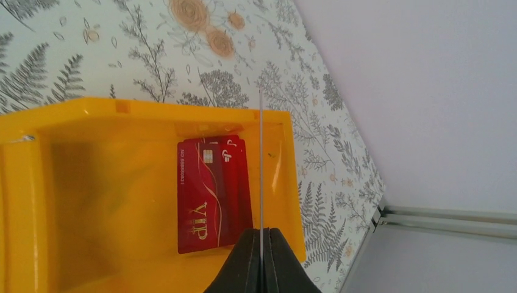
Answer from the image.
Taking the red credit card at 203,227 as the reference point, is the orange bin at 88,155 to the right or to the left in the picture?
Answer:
left
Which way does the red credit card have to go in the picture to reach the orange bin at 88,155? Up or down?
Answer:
up
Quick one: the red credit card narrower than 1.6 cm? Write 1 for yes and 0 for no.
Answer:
0
